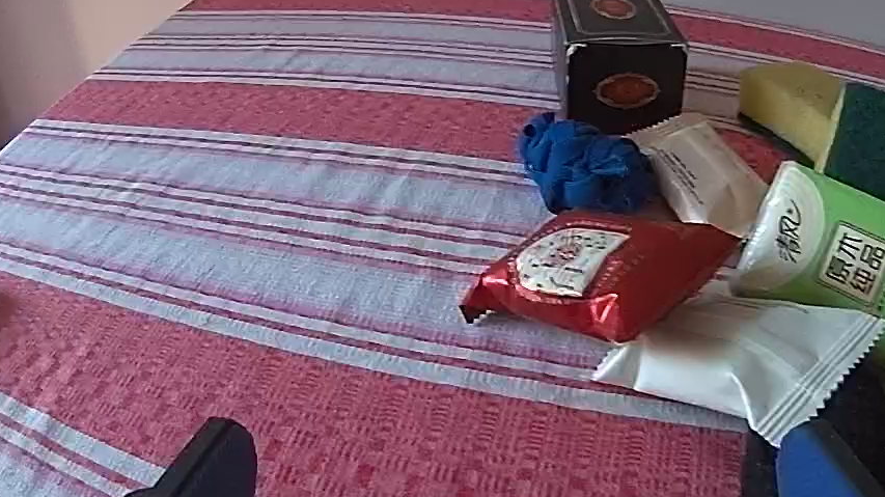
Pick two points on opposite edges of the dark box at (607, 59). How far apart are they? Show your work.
Physical size ≈ 5.9 cm
Edge pixels: (554, 59), (687, 59)
Size in pixels = 687 − 554 = 133 px
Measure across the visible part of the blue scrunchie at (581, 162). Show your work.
Physical size ≈ 5.1 cm
Edge pixels: (520, 163), (651, 163)
Size in pixels = 651 − 520 = 131 px
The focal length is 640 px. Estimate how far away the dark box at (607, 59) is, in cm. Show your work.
Depth = focal length × physical size ÷ size in pixels = 640 × 5.9 ÷ 133 = 28.4 cm
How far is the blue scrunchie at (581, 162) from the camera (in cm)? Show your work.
Depth = focal length × physical size ÷ size in pixels = 640 × 5.1 ÷ 131 = 24.9 cm
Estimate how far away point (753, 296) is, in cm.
19.0
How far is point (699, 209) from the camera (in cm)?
22.9
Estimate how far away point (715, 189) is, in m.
0.232
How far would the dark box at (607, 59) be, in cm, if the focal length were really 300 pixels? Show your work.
Depth = focal length × physical size ÷ size in pixels = 300 × 5.9 ÷ 133 = 13.3 cm
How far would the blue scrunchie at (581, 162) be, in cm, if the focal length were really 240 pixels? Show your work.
Depth = focal length × physical size ÷ size in pixels = 240 × 5.1 ÷ 131 = 9.3 cm
